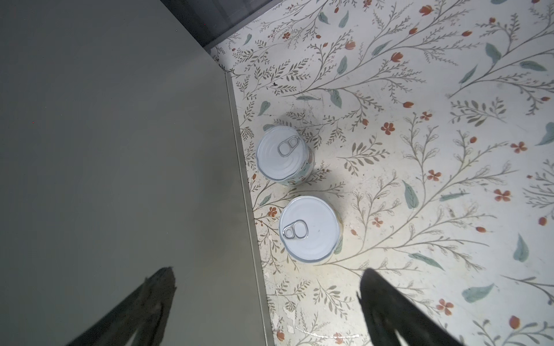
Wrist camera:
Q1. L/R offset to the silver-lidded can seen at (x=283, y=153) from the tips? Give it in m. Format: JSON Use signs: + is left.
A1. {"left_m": -0.026}

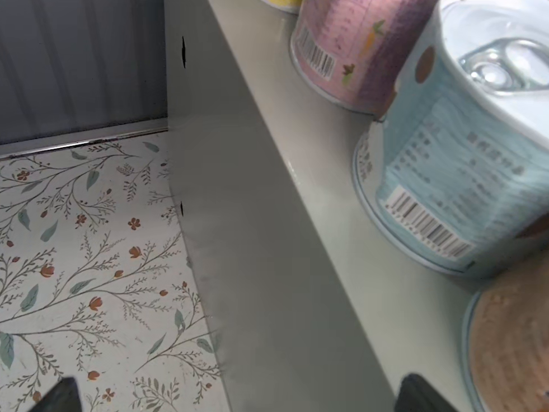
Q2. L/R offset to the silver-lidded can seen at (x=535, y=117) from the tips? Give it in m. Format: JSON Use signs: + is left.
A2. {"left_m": -0.078}

